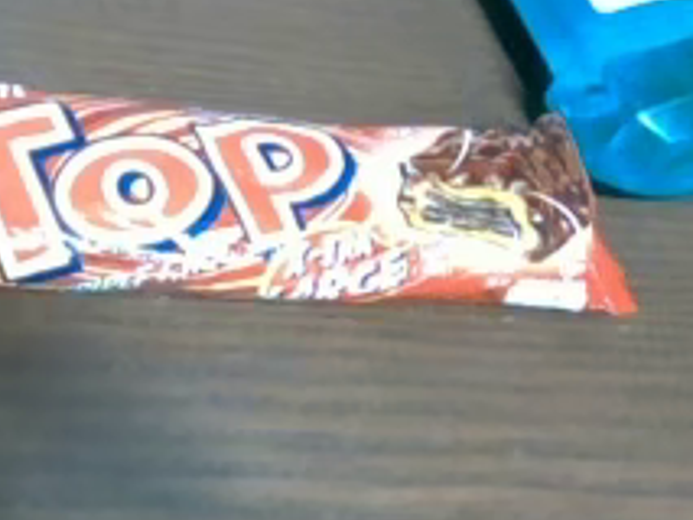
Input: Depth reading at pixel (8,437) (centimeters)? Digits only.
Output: 19.2
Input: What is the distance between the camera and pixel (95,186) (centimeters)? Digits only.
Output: 21.0
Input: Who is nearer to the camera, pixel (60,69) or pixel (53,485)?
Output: pixel (53,485)
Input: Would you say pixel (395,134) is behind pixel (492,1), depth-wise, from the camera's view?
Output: No
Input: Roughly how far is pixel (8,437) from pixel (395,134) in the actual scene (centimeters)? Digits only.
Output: 11.5
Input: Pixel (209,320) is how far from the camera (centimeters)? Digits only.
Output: 22.3
